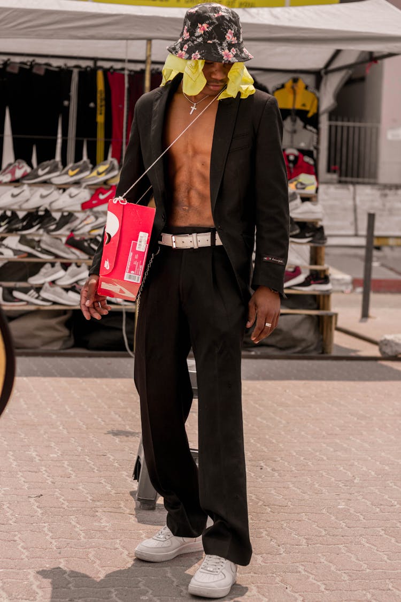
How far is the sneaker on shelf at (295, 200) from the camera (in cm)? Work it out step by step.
Edge pixels: (290, 189), (291, 215)
Physical size ≈ 26.1 cm
Size in the image = sqrt((291 - 290)^2 + (215 - 189)^2) = 26 px
Focal length ≈ 1620 px
Depth = focal length * physical size / size in the image = 1620 * 26.1 / 26 = 1626.2 cm
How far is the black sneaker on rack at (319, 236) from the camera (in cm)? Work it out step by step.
Edge pixels: (319, 225), (319, 244)
Physical size ≈ 19.0 cm
Size in the image = 244 - 225 = 19 px
Depth = focal length * physical size / size in the image = 1620 * 19.0 / 19 = 1620.0 cm
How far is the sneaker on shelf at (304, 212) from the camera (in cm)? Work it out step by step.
Edge pixels: (289, 211), (323, 211)
Physical size ≈ 33.0 cm
Size in the image = 323 - 289 = 34 px
Depth = focal length * physical size / size in the image = 1620 * 33.0 / 34 = 1572.4 cm
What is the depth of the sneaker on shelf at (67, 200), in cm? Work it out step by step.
Edge pixels: (50, 208), (90, 191)
Physical size ≈ 41.8 cm
Size in the image = sqrt((90 - 50)^2 + (208 - 191)^2) = 43 px
Depth = focal length * physical size / size in the image = 1620 * 41.8 / 43 = 1574.8 cm
